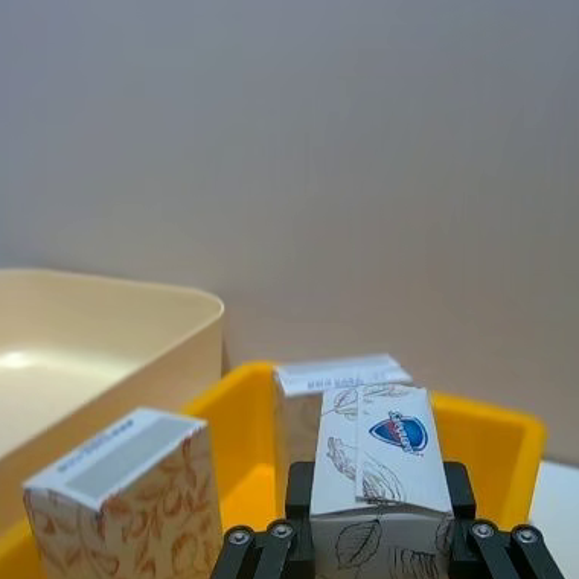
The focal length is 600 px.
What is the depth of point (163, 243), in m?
0.463
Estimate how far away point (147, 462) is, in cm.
20.7
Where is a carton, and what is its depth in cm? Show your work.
Location: (381, 502)
Edge pixels: (312, 499), (449, 494)
Span in the image = √((449 - 312)² + (499 - 494)²) = 137 px
Real span ≈ 3.5 cm
Distance from the camera = focal length · real span / span in the image = 600 · 3.5 / 137 = 15.3 cm
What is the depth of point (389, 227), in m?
0.389
